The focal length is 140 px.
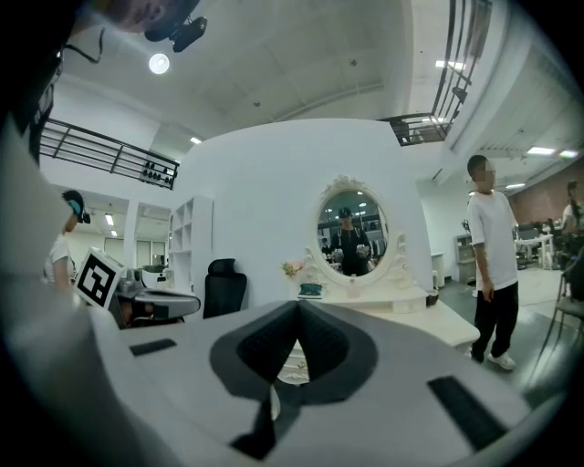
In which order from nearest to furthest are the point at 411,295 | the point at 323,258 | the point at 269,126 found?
the point at 411,295, the point at 323,258, the point at 269,126

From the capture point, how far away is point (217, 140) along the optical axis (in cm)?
193.6

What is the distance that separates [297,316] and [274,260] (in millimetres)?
993

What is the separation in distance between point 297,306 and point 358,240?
2.758 ft

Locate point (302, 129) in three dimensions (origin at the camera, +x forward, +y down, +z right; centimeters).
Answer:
(113.0, -98.3, 7.2)

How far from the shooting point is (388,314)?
58.4 cm

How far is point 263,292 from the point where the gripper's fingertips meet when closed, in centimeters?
110.6

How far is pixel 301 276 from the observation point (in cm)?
93.7

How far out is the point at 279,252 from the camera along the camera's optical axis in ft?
3.449

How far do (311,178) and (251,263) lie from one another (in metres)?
0.875

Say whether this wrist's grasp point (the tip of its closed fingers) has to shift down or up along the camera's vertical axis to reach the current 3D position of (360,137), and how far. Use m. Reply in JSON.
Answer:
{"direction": "up", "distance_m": 0.782}

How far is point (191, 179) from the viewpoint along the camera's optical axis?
85.35 inches

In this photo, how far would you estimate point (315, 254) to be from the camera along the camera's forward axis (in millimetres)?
904

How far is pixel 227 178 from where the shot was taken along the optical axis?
154.9cm

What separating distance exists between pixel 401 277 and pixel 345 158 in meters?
0.872

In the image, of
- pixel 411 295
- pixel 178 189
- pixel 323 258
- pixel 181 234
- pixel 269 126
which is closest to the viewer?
pixel 411 295

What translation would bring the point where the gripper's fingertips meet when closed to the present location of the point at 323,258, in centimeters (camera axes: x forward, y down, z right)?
(79.8, 12.4, 19.9)

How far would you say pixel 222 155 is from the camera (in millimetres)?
1735

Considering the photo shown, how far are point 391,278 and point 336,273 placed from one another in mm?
336

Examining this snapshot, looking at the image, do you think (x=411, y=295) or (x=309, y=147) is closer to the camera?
(x=411, y=295)

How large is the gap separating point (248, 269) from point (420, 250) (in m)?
1.289

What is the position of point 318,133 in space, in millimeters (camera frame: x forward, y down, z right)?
(1037, -857, 208)

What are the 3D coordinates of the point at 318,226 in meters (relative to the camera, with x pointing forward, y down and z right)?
(0.956, -0.040, 0.169)

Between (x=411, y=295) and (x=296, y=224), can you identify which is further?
(x=296, y=224)

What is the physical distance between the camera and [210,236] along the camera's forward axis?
1.522 meters

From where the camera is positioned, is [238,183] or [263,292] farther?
[238,183]

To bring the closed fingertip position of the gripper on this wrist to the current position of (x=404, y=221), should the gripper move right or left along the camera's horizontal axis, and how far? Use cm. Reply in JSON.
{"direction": "right", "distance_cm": 65.9}
